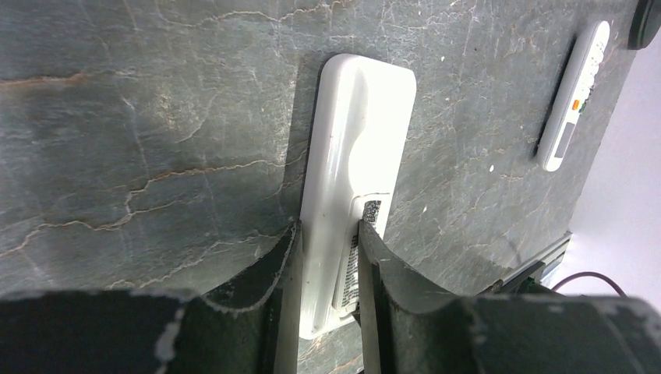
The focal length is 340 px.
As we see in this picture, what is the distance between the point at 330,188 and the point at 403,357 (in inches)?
3.39

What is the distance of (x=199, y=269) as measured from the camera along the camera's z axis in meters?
0.126

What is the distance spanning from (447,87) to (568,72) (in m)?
0.206

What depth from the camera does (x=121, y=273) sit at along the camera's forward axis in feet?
0.351

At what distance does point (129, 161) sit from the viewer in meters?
0.098

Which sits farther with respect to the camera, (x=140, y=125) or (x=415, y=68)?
(x=415, y=68)

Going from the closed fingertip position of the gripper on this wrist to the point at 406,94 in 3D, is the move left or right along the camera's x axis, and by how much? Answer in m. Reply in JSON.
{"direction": "right", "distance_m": 0.033}

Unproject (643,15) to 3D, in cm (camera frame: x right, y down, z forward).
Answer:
(41.9, -23.3, 45.5)

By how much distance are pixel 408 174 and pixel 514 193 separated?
21.0 centimetres

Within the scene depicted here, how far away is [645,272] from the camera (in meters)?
0.619

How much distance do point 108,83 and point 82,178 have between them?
0.088ft

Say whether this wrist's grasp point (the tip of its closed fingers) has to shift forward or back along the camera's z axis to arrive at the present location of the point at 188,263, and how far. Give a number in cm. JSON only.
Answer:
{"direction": "back", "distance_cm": 2.7}

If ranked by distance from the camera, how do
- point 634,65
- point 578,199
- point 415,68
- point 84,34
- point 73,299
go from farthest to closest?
point 578,199
point 634,65
point 415,68
point 84,34
point 73,299

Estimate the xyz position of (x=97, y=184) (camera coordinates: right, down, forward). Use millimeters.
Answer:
(-68, -1, 94)

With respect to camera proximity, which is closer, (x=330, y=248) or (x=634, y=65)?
(x=330, y=248)

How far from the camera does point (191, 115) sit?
10.6 centimetres

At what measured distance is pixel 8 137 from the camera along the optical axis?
0.259ft

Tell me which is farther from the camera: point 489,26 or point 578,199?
point 578,199

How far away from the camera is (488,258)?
0.362m

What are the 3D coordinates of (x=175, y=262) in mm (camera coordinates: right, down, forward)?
(-57, 27, 119)

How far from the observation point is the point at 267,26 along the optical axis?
113 millimetres

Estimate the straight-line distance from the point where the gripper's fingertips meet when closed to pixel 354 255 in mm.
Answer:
17

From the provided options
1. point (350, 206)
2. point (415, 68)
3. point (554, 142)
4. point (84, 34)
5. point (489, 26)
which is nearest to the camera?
point (84, 34)

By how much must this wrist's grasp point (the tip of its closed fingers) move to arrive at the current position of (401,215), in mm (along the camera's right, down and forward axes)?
(44, -2, 62)

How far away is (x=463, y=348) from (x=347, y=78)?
0.348 feet

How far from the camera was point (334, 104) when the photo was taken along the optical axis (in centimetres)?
12.7

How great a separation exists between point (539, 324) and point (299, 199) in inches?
4.82
